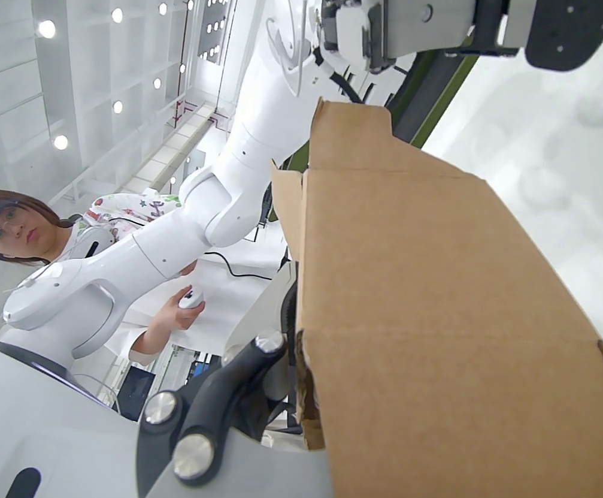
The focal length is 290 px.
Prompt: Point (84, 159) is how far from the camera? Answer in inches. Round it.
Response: 202

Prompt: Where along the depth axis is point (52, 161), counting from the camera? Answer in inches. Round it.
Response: 178

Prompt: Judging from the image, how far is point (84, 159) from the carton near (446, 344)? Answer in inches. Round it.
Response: 261

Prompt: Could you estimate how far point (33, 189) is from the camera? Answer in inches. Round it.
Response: 173

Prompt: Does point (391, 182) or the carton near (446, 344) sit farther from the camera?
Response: point (391, 182)

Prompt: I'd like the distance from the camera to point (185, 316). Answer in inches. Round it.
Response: 29

